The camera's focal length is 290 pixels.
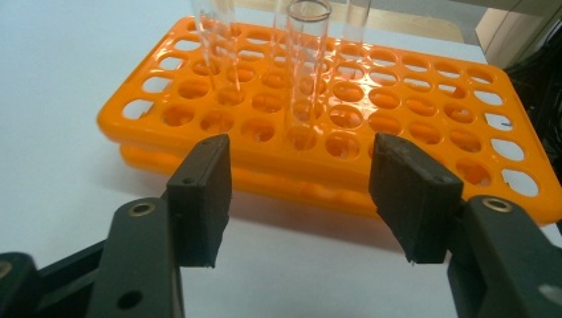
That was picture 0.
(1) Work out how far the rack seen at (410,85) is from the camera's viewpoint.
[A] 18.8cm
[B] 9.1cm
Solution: A
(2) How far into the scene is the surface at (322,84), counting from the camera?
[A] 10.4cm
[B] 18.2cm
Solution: B
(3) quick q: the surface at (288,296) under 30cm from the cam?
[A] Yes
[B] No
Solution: A
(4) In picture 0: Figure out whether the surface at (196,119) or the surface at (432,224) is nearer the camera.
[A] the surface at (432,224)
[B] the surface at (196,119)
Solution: A
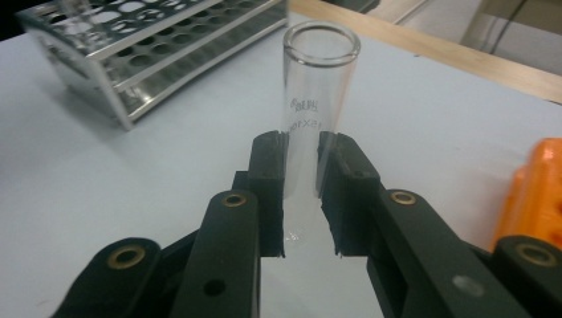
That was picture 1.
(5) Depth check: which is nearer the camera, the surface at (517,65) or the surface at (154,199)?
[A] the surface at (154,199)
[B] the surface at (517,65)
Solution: A
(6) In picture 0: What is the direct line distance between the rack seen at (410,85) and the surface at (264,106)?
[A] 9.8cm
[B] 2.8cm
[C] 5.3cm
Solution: A
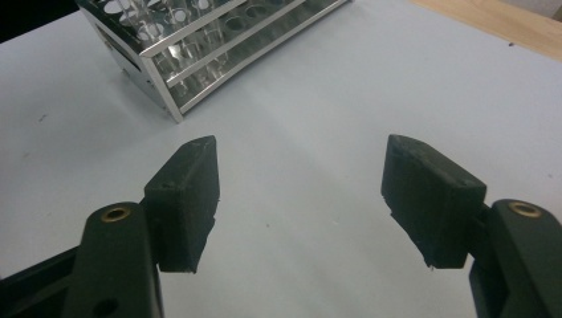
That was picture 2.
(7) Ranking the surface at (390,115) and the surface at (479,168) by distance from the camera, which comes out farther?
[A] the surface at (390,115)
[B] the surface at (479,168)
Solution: A
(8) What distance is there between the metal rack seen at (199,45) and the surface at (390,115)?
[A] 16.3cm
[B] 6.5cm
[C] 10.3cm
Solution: A
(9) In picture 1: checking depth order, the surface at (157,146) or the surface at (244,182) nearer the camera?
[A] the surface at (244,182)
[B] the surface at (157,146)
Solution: A
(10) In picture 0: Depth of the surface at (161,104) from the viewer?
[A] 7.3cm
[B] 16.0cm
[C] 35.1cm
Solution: B
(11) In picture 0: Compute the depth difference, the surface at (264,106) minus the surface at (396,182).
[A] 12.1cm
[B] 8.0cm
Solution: B
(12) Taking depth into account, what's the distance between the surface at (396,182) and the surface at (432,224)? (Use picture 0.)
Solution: 1.6cm
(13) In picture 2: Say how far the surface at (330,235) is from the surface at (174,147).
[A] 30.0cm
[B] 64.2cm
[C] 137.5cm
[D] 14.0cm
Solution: D
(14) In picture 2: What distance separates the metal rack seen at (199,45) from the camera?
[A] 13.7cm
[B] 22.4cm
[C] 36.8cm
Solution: B
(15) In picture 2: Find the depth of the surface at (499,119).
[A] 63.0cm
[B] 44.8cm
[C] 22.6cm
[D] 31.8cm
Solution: C
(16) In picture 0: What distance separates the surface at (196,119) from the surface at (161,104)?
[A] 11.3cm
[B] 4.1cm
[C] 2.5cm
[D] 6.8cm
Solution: C
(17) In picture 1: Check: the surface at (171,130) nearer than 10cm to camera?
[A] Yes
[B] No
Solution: B
